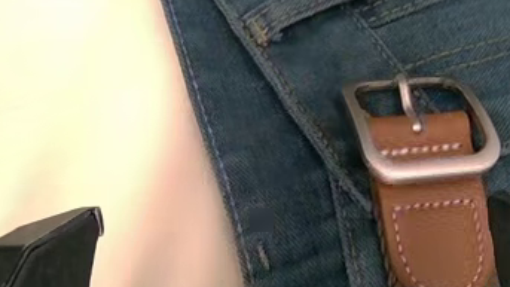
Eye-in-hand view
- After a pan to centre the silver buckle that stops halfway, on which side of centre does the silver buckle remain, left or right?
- right
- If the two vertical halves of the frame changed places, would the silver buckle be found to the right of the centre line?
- no
